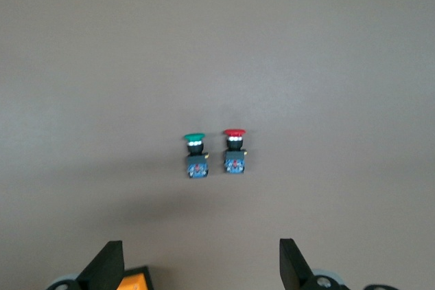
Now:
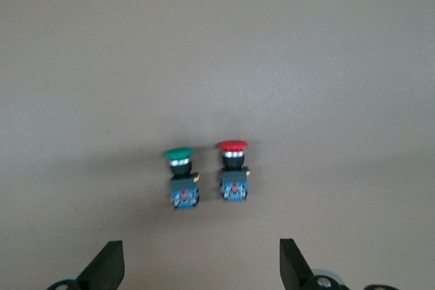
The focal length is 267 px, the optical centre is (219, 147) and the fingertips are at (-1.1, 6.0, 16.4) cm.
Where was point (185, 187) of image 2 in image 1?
[198, 162]
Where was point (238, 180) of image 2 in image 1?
[238, 158]
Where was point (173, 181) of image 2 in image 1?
[189, 157]
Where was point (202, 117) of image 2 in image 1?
[213, 111]
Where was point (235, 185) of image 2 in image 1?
[235, 162]
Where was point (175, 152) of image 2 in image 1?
[192, 136]
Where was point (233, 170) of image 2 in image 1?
[234, 150]
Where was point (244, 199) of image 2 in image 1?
[242, 172]
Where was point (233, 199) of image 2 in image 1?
[233, 172]
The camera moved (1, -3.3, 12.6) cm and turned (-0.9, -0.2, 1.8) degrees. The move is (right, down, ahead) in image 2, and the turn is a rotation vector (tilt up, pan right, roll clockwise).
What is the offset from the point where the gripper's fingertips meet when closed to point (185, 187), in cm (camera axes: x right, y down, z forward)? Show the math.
Same point in image 1: (198, 162)
Lens distortion: small
Without the rotation = (198, 162) rotated by (0.9, 0.2, -1.8) degrees = (199, 158)
Parallax in y = 158 - 187 = -29 px
Pixels from centre = 158 - 147 = 11 px
Depth = (focal length · move down - pixels from centre · move ahead) / parallax = (267 · (-3.3) - 11 · 12.6) / (-29) = (-881.1 - 138.6) / (-29) = -1019.7 / (-29) = 35.2 cm
Right of the camera = (x - centre x) · depth / focal length = (185 - 219) · 35.2 / 267 = -4.5 cm
Down from the camera = (y - centre y) · depth / focal length = (187 - 147) · 35.2 / 267 = 5.3 cm
From the fingertips = (right, down, depth) - fingertips = (-4.5, 5.3, 35.2) - (-1.1, 6.0, 16.4) = (-3.4, -0.7, 18.8) cm
Between the fingers? no
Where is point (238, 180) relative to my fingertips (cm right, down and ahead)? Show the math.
Same point in image 1: (238, 158)
Lens distortion: small
Without the rotation = (238, 158) rotated by (0.9, 0.2, -1.8) degrees = (239, 153)
Parallax in y = 153 - 180 = -27 px
Pixels from centre = 153 - 147 = 6 px
Depth = (focal length · move down - pixels from centre · move ahead) / parallax = (267 · (-3.3) - 6 · 12.6) / (-27) = (-881.1 - 75.6) / (-27) = -956.7 / (-27) = 35.4 cm
Right of the camera = (x - centre x) · depth / focal length = (238 - 219) · 35.4 / 267 = 2.5 cm
Down from the camera = (y - centre y) · depth / focal length = (180 - 147) · 35.4 / 267 = 4.4 cm
From the fingertips = (right, down, depth) - fingertips = (2.5, 4.4, 35.4) - (-1.1, 6.0, 16.4) = (3.6, -1.6, 19.0) cm
Between the fingers? no
